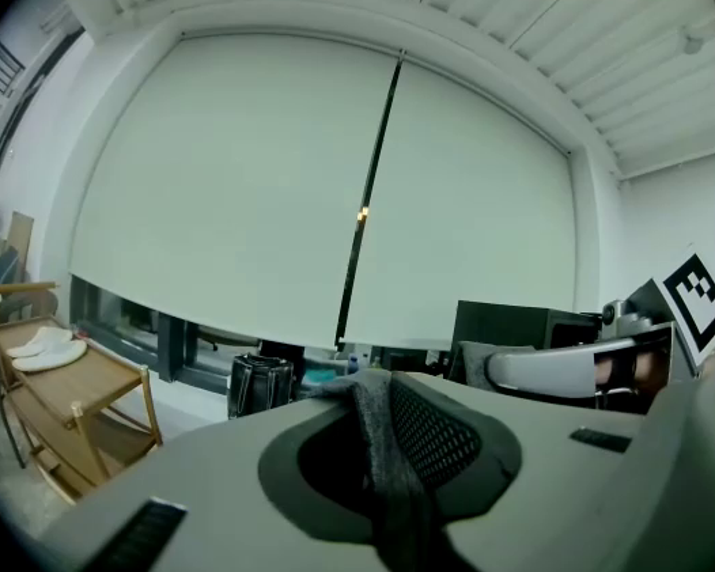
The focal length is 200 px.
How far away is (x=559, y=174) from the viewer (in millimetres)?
1062

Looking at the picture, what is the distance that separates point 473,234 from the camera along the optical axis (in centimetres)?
93.6

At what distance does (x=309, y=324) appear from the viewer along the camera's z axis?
0.838 m

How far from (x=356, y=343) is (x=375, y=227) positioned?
505 millimetres

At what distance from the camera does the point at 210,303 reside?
2.570 ft

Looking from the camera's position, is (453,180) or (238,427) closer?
(238,427)

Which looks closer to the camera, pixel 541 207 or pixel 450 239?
pixel 450 239

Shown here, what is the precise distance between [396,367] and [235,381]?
879 mm

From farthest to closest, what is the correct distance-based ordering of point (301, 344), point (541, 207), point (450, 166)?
point (541, 207) > point (450, 166) > point (301, 344)

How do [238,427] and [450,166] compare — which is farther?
[450,166]

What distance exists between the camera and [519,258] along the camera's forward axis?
988 millimetres

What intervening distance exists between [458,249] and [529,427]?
1.012 metres

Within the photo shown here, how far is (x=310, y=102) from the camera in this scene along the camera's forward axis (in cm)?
80.8

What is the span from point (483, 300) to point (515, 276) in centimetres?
29.8

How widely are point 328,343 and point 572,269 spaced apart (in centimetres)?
183.9

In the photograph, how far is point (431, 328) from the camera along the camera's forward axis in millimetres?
913

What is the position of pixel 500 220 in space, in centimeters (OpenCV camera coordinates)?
(81.2, -37.2, 96.2)

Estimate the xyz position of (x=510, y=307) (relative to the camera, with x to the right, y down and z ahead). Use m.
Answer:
(0.392, 0.062, 0.442)

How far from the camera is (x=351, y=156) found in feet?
2.767

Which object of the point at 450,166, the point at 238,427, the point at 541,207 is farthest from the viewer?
the point at 541,207

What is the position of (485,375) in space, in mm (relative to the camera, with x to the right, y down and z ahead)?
(93, 69, 129)

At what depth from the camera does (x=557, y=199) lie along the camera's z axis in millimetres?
1052

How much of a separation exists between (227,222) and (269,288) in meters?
0.337
